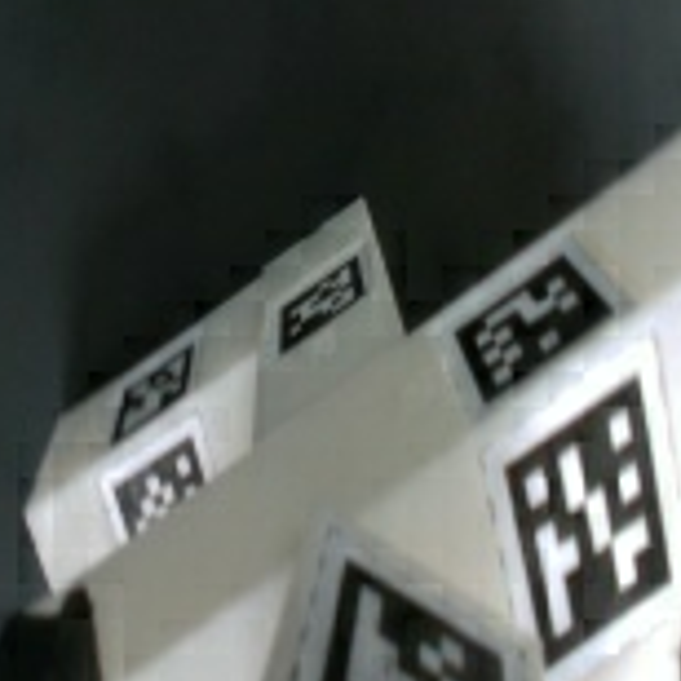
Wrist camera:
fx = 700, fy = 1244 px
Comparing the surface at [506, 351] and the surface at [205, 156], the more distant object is the surface at [205, 156].
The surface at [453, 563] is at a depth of 9.8cm.
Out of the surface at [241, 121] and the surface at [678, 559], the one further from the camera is the surface at [241, 121].
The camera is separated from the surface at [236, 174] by 18.4cm.
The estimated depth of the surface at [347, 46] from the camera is 18.2cm.
